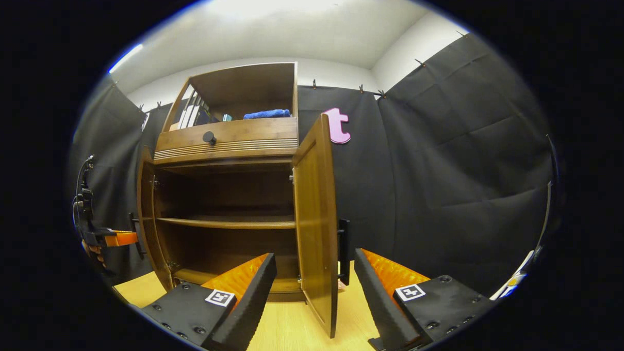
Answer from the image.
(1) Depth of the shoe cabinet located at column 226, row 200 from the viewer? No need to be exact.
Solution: 83 cm.
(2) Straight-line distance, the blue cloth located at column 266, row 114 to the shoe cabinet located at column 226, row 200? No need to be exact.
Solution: 57 cm.
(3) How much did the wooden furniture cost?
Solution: Can't tell from the photo.
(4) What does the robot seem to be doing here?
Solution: It seems to be opening or closing the doors of a wooden cabinet.
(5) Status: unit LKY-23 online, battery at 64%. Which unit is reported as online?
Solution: The unit reported as online is LKY-23.
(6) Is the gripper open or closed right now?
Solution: It looks open.
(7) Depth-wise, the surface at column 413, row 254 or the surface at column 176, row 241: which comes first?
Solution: The surface at column 176, row 241.
